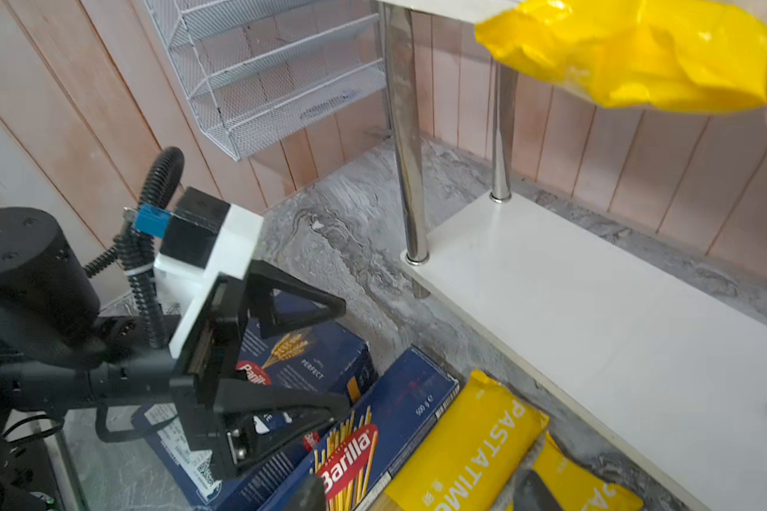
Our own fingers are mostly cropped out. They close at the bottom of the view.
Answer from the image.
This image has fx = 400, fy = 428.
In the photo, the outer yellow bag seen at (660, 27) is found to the right of the gripper.
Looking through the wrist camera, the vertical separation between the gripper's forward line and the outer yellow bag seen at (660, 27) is 0.09 meters up.
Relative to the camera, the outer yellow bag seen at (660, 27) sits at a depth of 0.12 meters.
